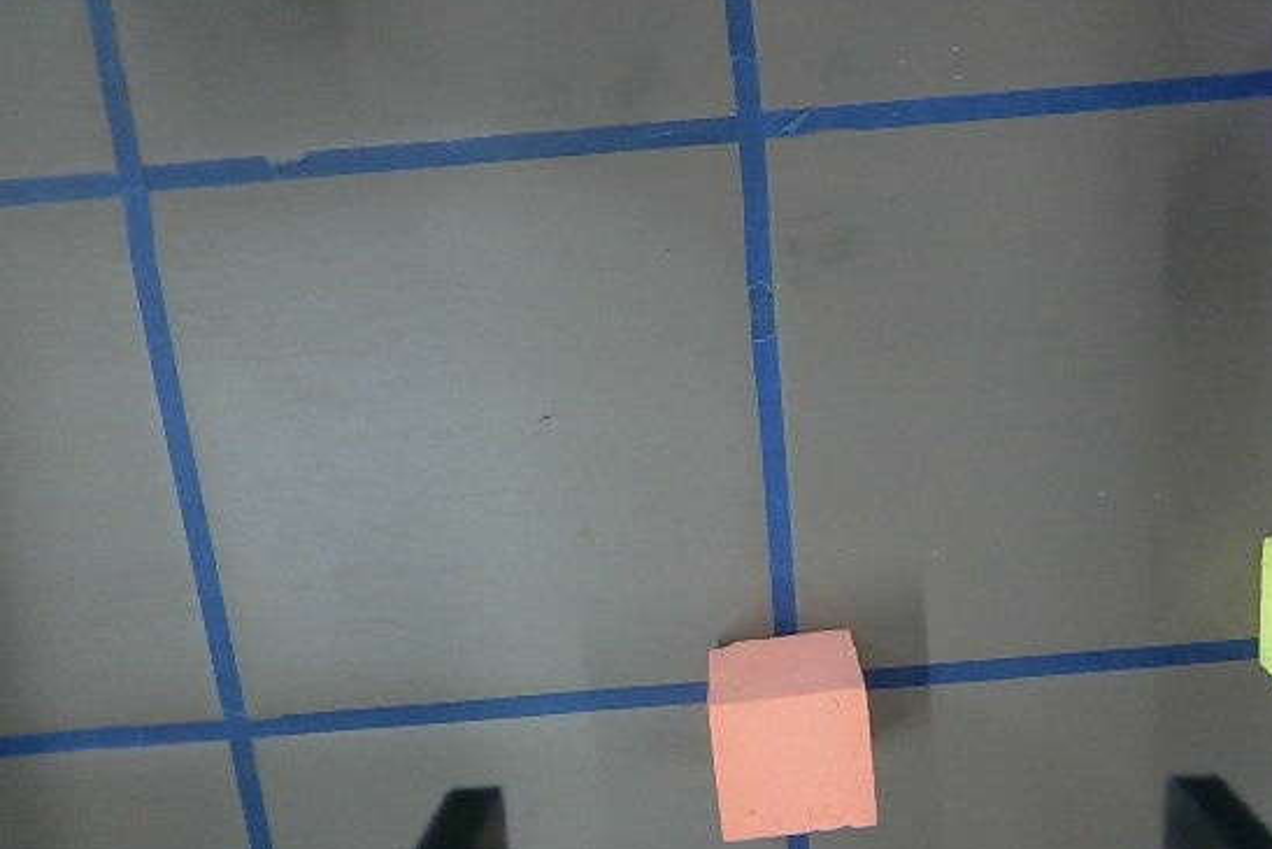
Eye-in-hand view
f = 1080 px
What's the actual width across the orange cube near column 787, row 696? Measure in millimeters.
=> 61mm
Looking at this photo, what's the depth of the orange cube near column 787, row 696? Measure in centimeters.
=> 41.3cm
